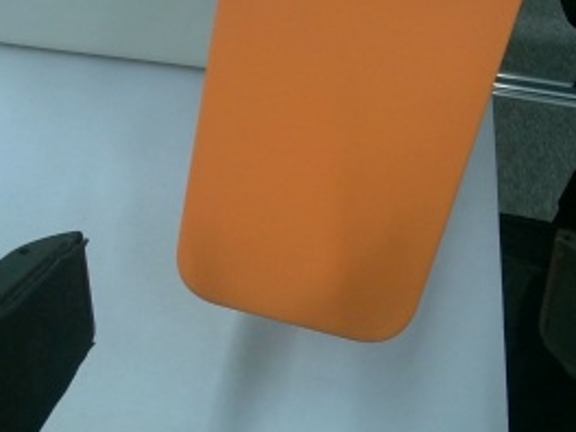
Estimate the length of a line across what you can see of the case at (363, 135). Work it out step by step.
Actual span ≈ 7.0 cm
Opposite edges: (201, 107), (470, 154)
Span in pixels = √((470 - 201)² + (154 - 107)²) = 273 px
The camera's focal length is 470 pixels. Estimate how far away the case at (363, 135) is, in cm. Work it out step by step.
Distance = focal length · actual span / span in pixels = 470 · 7.0 / 273 = 12.1 cm
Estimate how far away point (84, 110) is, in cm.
26.4
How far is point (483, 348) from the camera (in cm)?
19.2
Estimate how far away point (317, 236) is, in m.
0.131
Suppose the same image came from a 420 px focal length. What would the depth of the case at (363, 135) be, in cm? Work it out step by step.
Distance = focal length · actual span / span in pixels = 420 · 7.0 / 273 = 10.8 cm
